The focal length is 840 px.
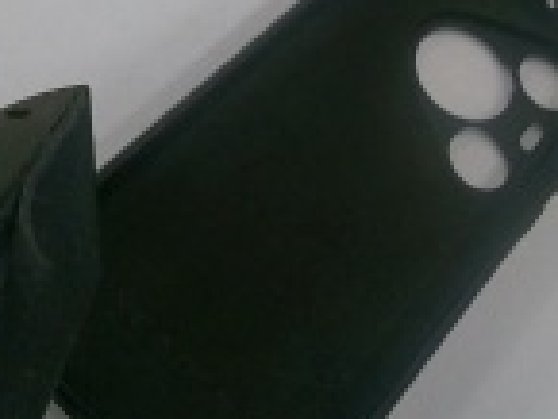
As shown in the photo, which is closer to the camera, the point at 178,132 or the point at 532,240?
the point at 178,132

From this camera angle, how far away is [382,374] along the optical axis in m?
0.19

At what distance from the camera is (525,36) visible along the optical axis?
0.772 ft

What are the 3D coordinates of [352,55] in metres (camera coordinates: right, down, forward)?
(0.019, -0.040, 0.215)

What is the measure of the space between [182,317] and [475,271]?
0.07 metres

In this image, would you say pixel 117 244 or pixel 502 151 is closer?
pixel 117 244

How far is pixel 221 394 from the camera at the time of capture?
0.18 meters

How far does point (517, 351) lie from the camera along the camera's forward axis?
0.20 meters

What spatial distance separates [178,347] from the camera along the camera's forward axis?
17.7cm

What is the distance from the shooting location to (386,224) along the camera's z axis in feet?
0.66

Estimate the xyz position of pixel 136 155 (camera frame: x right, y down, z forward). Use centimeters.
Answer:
(-3.2, -1.2, 18.6)

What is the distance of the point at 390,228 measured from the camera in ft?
0.66

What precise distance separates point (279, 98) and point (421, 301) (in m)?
0.06

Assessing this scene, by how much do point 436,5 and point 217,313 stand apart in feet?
0.35

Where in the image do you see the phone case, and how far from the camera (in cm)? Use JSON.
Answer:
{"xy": [329, 251], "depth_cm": 19.5}

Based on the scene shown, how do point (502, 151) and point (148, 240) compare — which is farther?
point (502, 151)

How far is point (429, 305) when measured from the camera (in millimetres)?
197
